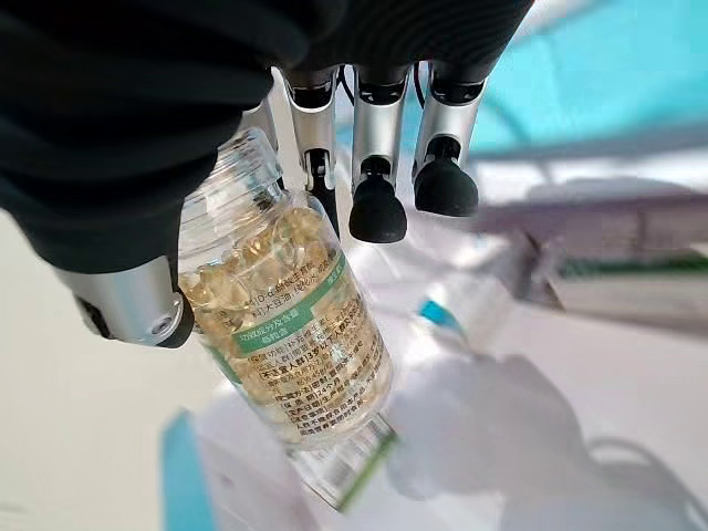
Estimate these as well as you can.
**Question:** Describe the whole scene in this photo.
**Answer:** A black and silver robotic hand holds a clear, open-topped bottle filled with yellowish, see-through capsules. The bottle has printed Chinese text and a green band on it. Behind it is a blurry, mostly white background with patches of turquoise and some shadows.

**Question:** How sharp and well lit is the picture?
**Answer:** The light is bright and casts shadows, and the hand and bottle are fairly clear while the background is blurred.

**Question:** Give the depth of point 665,190 relative to the camera. A rough figure will do.
**Answer:** 14 centimeters

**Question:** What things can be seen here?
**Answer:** A robotic hand, a clear bottle of yellowish capsules, and a blurred pale background with turquoise areas and shadows.

**Question:** camera distance: the bottle at 289,343 less than point 322,461?
**Answer:** yes

**Question:** Kindly provide the distance between the bottle at 289,343 and point 461,100. A rough figure will do.
**Answer:** 8 centimeters

